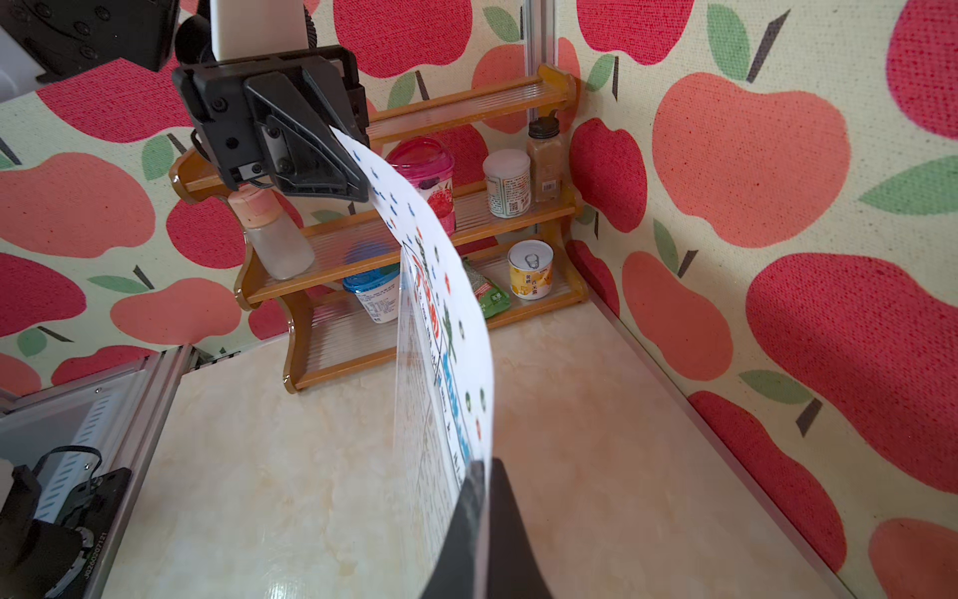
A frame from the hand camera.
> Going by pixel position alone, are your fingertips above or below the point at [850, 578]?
Above.
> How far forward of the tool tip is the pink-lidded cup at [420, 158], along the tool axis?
Approximately 38.8 centimeters.
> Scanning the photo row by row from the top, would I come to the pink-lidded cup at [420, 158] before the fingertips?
Yes.
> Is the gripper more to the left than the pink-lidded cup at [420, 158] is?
No.
